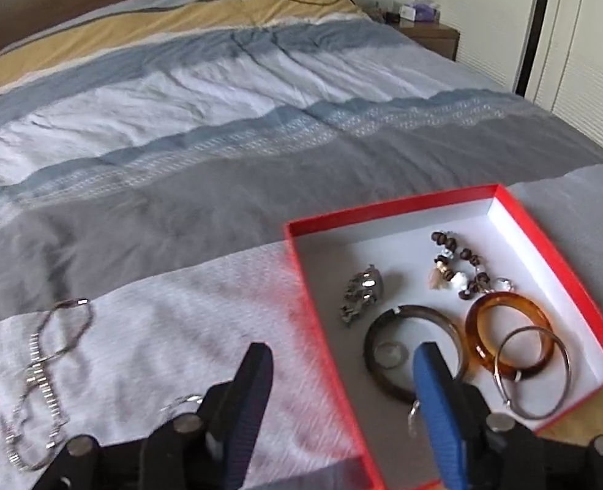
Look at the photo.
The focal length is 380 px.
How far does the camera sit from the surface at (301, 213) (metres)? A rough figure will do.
0.35
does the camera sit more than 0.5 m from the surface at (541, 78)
Yes
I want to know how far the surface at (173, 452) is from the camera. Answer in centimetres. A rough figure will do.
7
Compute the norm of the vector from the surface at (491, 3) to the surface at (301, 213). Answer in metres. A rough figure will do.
1.53
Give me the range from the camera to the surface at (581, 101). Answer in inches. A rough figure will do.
38
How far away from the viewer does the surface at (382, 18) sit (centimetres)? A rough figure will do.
149
